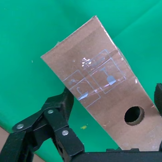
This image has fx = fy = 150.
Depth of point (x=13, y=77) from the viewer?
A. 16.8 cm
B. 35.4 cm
B. 35.4 cm
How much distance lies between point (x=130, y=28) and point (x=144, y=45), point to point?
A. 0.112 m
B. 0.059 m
B. 0.059 m
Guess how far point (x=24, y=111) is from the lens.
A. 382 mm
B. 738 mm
A. 382 mm
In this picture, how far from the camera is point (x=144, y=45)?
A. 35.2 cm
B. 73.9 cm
A. 35.2 cm
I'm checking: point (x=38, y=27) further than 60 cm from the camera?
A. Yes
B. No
B. No
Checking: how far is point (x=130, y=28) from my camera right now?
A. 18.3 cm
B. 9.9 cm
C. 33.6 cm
C. 33.6 cm
